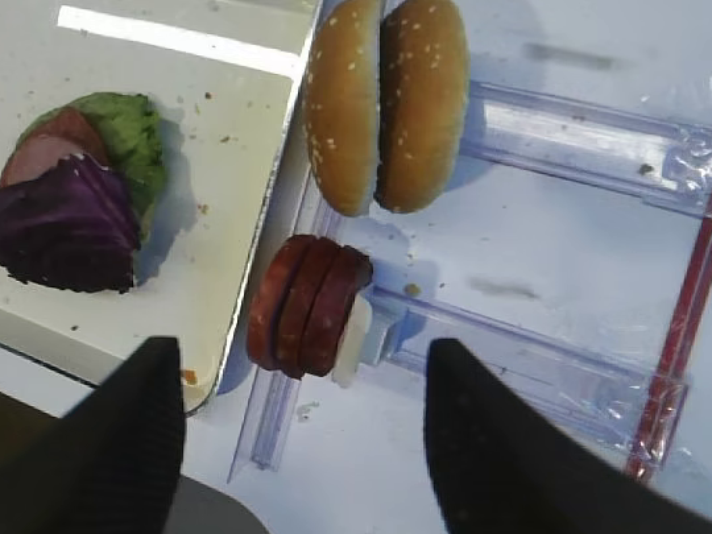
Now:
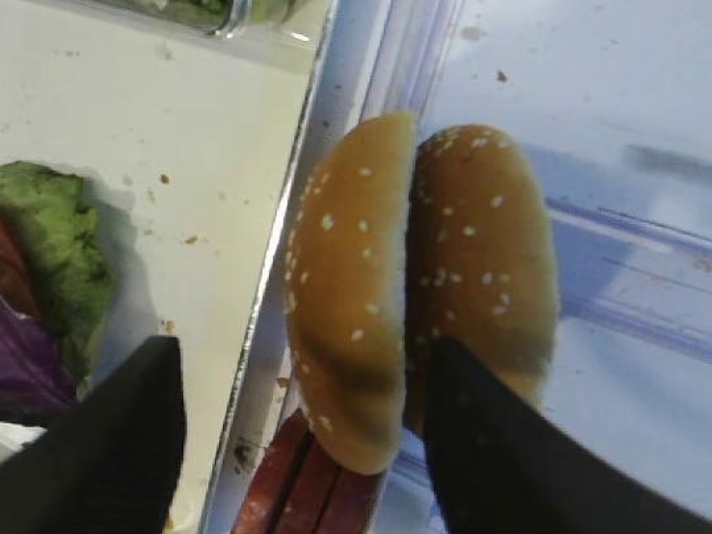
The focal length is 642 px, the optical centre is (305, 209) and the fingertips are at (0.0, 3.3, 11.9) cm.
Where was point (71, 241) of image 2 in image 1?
[139, 134]
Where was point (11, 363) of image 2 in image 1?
[93, 204]
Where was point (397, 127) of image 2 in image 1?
out of view
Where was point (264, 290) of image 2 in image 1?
[283, 146]
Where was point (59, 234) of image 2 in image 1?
[130, 130]
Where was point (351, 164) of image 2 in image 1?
[347, 11]
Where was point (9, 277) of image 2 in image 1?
[95, 149]
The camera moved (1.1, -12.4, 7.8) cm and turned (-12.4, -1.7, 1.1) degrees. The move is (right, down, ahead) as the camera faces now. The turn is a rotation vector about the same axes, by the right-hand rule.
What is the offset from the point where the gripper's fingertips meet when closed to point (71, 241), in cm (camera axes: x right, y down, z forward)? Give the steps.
In image 1: (139, 134)
Lens distortion: small
Without the rotation = (139, 134) rotated by (12.4, 1.7, -1.1) degrees = (149, -8)
Disparity in y = -8 - 241 = -249 px
Pixels from centre = -8 - 209 = -217 px
Depth = (focal length * move down - pixels from centre * move ahead) / disparity = (642 * (-12.4) - (-217) * 7.8) / (-249) = (-7960.8 - (-1692.6)) / (-249) = -6268.2 / (-249) = 25.2 cm
Right of the camera = (x - centre x) * depth / focal length = (71 - 305) * 25.2 / 642 = -9.2 cm
Down from the camera = (y - centre y) * depth / focal length = (241 - 209) * 25.2 / 642 = 1.3 cm
From the fingertips = (right, down, depth) - fingertips = (-9.2, 1.3, 25.2) - (0.0, 3.3, 11.9) = (-9.2, -2.0, 13.3) cm
Would closing now pinch that exact spot? no
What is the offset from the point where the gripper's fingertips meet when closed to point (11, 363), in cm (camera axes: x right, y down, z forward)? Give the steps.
In image 1: (93, 204)
Lens distortion: small
Without the rotation = (93, 204) rotated by (12.4, 1.7, -1.1) degrees = (108, 67)
Disparity in y = 67 - 363 = -296 px
Pixels from centre = 67 - 209 = -142 px
Depth = (focal length * move down - pixels from centre * move ahead) / disparity = (642 * (-12.4) - (-142) * 7.8) / (-296) = (-7960.8 - (-1107.6)) / (-296) = -6853.2 / (-296) = 23.2 cm
Right of the camera = (x - centre x) * depth / focal length = (11 - 305) * 23.2 / 642 = -10.6 cm
Down from the camera = (y - centre y) * depth / focal length = (363 - 209) * 23.2 / 642 = 5.6 cm
From the fingertips = (right, down, depth) - fingertips = (-10.6, 5.6, 23.2) - (0.0, 3.3, 11.9) = (-10.6, 2.3, 11.3) cm
Would closing now pinch that exact spot? no
